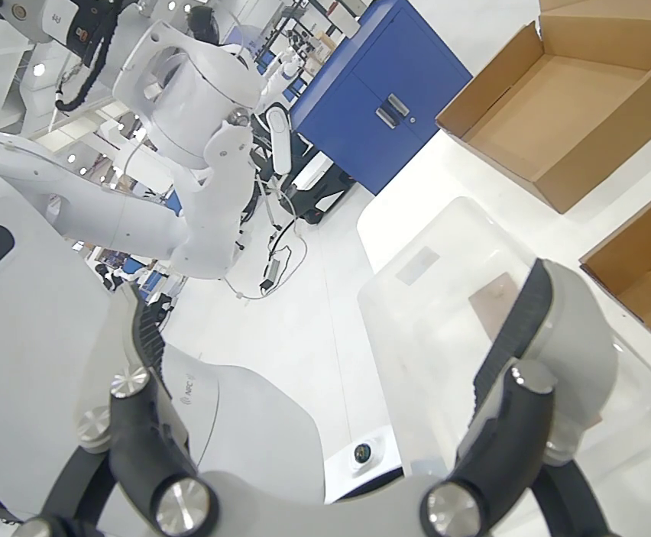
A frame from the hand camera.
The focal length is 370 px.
Need the closer of the surface at (387, 144) and the surface at (608, 47) to the camera. Answer in a sentence. In the depth comparison of the surface at (387, 144) and the surface at (608, 47), the closer one is the surface at (608, 47).
Need the closer of the surface at (89, 308) and the surface at (519, 60) to the camera. Answer in a sentence. In the depth comparison of the surface at (89, 308) and the surface at (519, 60), the closer one is the surface at (89, 308).
Need the closer of the surface at (331, 298) and the surface at (569, 329) to the camera. Answer in a sentence. In the depth comparison of the surface at (331, 298) and the surface at (569, 329), the closer one is the surface at (569, 329).
